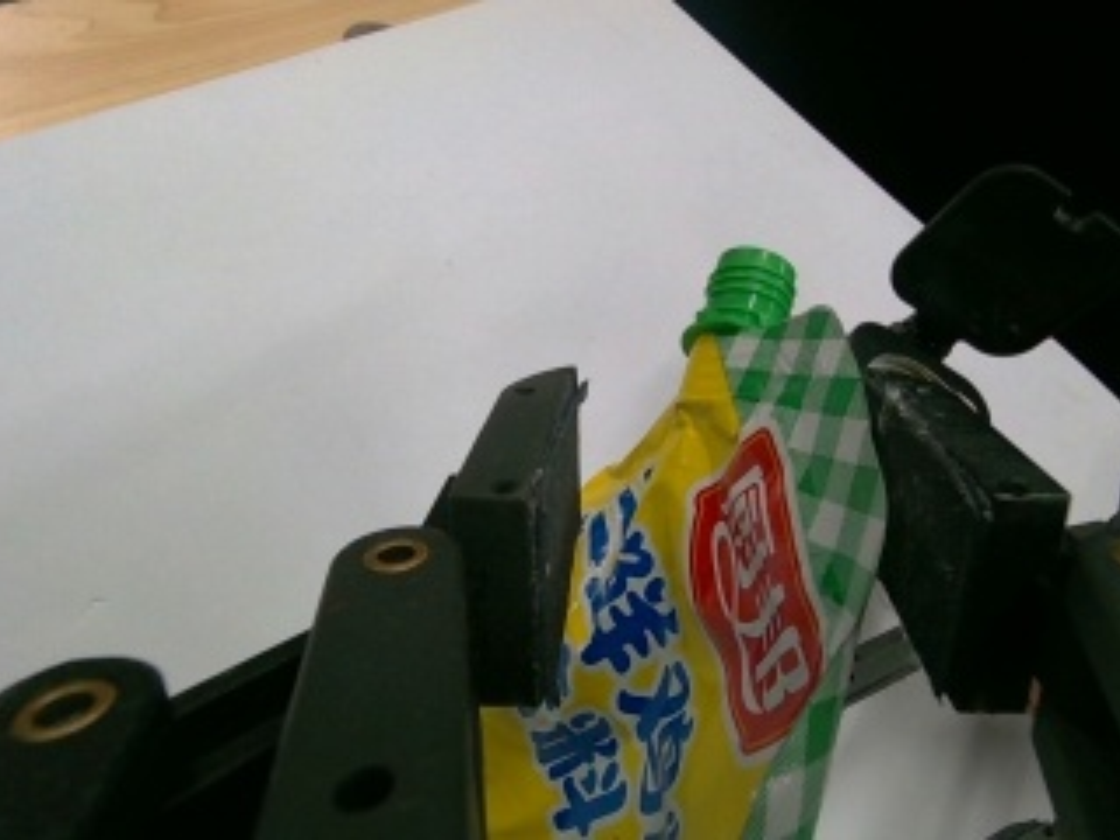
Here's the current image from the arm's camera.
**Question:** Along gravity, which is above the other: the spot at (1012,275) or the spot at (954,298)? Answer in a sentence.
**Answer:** It's the spot at (1012,275).

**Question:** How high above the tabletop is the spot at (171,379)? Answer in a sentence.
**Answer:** It's 0.0 centimetres up.

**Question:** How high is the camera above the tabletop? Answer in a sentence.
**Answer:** It's 26.4 centimetres up.

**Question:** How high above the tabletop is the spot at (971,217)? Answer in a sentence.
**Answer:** It's 13.5 centimetres up.

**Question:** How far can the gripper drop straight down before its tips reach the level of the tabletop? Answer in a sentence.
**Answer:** I'd estimate 18.2 centimetres.

